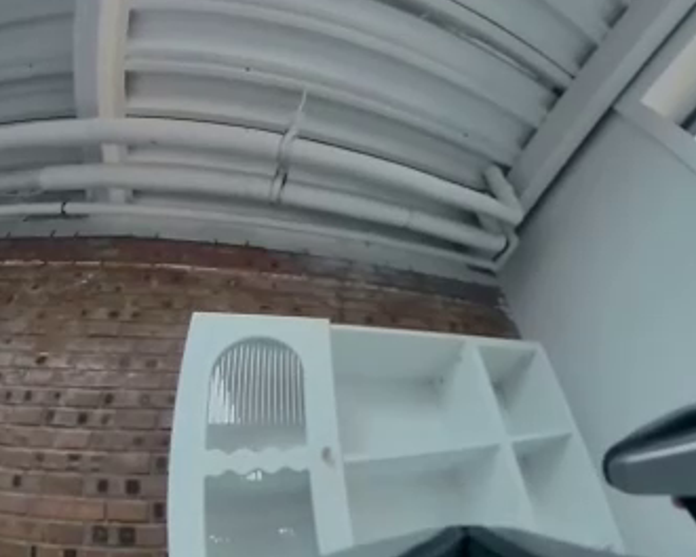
Please identify which of the point at <344, 461> and the point at <427, 330> is nearest the camera.
a. the point at <427, 330> b. the point at <344, 461>
b
Tell me the distance from the viewpoint to the point at <578, 359>.
a. 42 inches b. 84 inches
a
What is the distance between the camera and the point at <524, 228>?
a. 31 inches b. 124 inches c. 15 inches d. 62 inches
d
Out of the point at <646, 254> and the point at <644, 399>, which is closer in?
a. the point at <646, 254> b. the point at <644, 399>
b
How far is the point at <524, 228> located from the point at <644, 399>?
a. 42 inches b. 160 inches c. 103 inches d. 66 inches
a
How far off is the point at <260, 309> from whoever took this picture?
a. 165 inches b. 88 inches c. 47 inches
c
Taking depth into account, what's the distance between the point at <578, 359> and the point at <344, 461>?
a. 15 inches b. 43 inches c. 21 inches d. 30 inches
b
